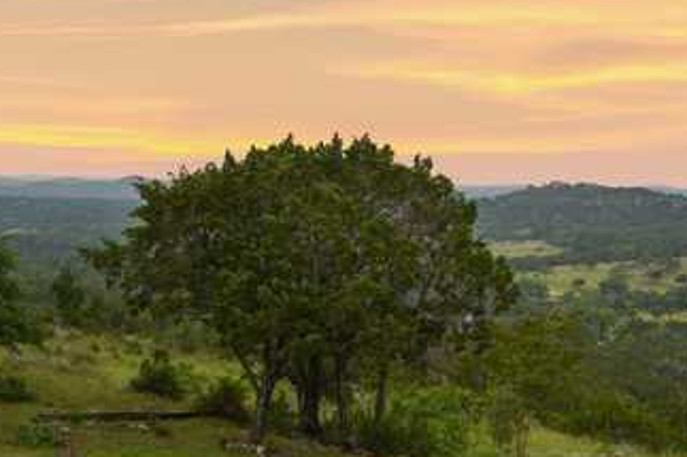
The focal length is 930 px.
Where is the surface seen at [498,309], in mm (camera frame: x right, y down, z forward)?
(6080, 3160, 36394)

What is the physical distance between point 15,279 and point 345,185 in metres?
14.2

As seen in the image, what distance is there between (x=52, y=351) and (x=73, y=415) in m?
16.6

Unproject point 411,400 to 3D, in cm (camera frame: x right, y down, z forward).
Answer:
(306, 772, 4193)

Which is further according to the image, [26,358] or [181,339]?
[181,339]

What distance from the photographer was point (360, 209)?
110 ft

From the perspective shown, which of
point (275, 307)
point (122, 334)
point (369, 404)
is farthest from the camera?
point (122, 334)

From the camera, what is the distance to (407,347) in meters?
34.2

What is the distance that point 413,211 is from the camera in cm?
3547

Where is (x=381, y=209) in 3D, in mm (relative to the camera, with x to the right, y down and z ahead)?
(1475, -737, 35671)

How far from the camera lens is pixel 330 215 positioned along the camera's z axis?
32.4 meters

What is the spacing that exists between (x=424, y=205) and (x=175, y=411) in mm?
13405

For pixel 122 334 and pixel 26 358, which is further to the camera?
pixel 122 334

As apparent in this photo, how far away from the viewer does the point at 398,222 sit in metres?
35.5

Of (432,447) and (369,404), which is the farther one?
(369,404)

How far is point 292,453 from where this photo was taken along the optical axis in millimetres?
32615

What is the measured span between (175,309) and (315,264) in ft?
18.5

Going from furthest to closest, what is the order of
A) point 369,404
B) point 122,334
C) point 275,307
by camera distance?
point 122,334 → point 369,404 → point 275,307

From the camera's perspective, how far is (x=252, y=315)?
31.1 meters

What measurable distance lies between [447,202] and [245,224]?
778cm

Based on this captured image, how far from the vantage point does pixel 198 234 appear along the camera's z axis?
34.1 m

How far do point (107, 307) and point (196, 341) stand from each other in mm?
10730

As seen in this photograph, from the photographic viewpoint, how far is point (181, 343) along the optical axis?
211 ft
